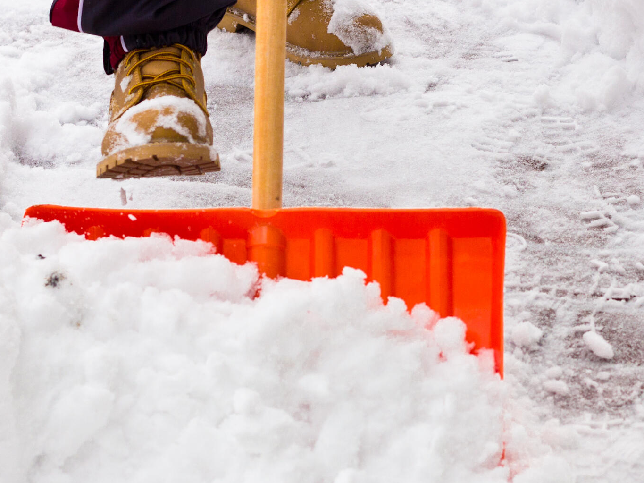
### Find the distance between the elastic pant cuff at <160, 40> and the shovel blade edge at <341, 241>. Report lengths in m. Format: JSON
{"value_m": 0.41}

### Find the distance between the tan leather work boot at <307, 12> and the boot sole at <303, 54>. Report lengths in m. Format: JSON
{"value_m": 0.05}

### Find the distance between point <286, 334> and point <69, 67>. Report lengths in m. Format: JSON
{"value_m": 0.73}

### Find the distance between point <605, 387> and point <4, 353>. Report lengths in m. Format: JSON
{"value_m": 0.50}

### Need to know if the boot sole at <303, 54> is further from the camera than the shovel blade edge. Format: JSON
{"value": true}

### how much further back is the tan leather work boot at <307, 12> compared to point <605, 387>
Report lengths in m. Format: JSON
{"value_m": 0.46}

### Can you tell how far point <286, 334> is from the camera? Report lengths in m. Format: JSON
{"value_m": 1.12}

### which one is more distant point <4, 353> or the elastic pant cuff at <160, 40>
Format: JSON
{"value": "elastic pant cuff at <160, 40>"}

